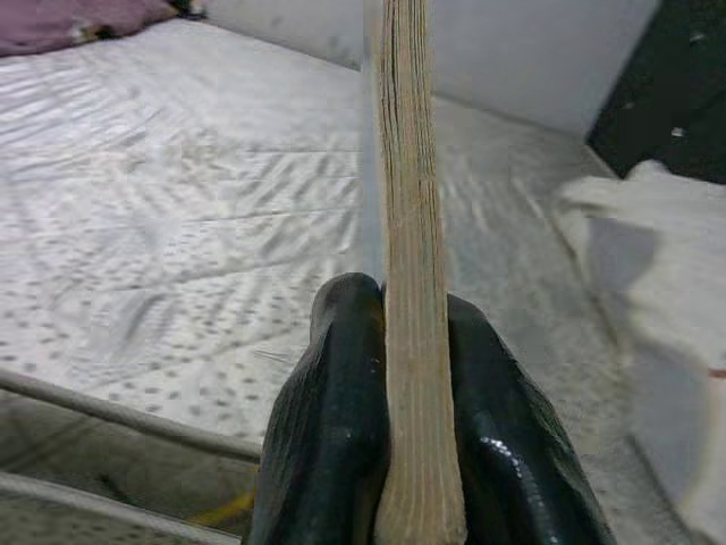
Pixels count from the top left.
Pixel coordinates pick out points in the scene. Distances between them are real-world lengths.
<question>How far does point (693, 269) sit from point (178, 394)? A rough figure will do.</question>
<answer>About 53 cm.</answer>
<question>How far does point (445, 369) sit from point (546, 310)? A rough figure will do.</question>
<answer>About 58 cm.</answer>
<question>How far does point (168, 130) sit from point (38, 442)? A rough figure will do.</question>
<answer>About 53 cm.</answer>
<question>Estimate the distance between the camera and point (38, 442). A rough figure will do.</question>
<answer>About 33 cm.</answer>
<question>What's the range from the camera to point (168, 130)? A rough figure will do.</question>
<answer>About 73 cm.</answer>
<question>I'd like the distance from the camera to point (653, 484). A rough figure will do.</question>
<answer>About 40 cm.</answer>
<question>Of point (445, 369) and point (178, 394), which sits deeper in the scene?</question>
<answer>Point (178, 394).</answer>
